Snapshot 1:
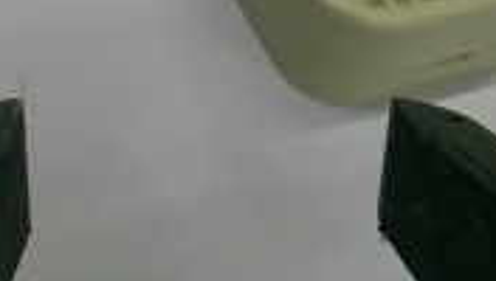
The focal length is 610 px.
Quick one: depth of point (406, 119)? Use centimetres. 10.0
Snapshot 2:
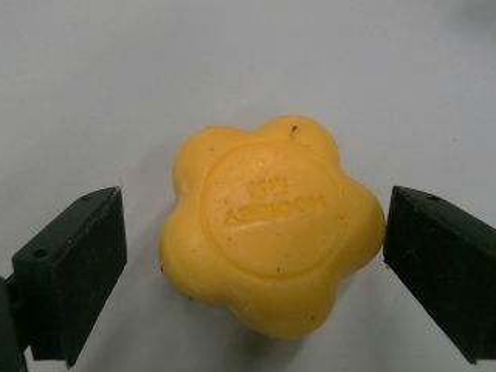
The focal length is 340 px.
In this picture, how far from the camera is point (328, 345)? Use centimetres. 11.3
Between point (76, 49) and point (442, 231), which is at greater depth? point (76, 49)
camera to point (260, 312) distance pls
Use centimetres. 8.5
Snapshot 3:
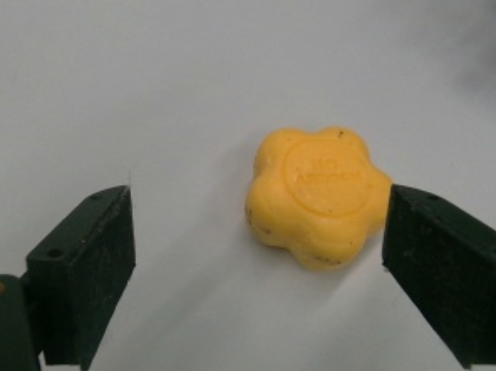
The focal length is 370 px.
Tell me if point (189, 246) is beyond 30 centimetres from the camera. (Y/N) N
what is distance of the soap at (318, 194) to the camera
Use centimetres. 14.9
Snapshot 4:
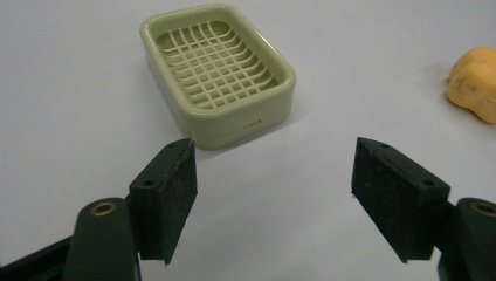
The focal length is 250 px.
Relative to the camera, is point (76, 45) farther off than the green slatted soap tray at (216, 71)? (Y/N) Y
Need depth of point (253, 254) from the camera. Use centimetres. 13.7
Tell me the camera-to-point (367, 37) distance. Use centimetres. 26.4
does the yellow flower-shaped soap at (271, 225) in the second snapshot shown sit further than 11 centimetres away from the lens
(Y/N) N
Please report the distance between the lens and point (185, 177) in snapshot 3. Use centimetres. 18.4
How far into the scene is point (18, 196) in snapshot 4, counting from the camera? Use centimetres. 14.8
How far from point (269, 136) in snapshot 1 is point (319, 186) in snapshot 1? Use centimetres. 1.9
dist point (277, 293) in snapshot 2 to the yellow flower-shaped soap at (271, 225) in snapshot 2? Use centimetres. 1.7
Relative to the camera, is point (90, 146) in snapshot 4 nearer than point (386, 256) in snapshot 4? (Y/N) N
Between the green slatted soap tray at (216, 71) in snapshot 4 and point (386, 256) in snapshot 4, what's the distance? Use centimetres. 16.5
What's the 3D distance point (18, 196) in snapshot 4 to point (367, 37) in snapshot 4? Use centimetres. 31.7
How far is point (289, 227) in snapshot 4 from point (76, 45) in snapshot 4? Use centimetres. 24.2
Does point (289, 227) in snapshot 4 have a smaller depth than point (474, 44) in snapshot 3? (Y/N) Y
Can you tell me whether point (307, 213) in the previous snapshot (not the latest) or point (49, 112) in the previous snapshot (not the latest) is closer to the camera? point (307, 213) in the previous snapshot (not the latest)
